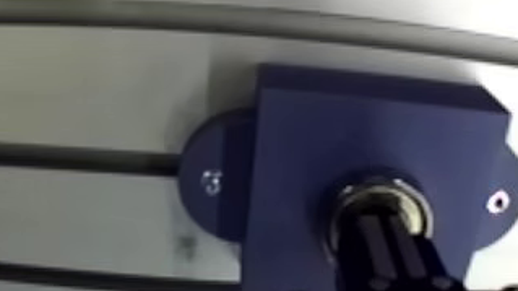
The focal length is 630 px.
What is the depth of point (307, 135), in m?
0.175
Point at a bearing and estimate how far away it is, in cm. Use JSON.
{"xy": [385, 182], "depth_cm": 17.7}
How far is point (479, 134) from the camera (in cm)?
17.7
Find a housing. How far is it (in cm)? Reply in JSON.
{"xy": [301, 145], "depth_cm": 17.6}
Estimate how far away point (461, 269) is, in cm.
19.7
